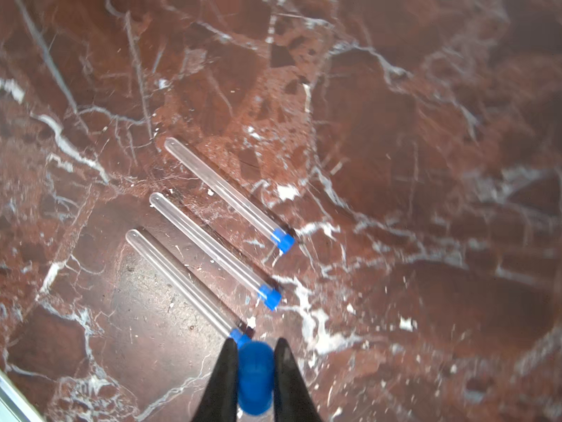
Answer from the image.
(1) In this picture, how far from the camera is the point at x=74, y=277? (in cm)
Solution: 23.2 centimetres
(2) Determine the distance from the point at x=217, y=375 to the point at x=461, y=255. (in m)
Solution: 0.245 metres
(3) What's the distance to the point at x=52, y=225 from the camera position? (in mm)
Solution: 235 millimetres
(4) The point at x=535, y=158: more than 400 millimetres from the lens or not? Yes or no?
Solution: no
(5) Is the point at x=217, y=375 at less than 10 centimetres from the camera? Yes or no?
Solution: yes
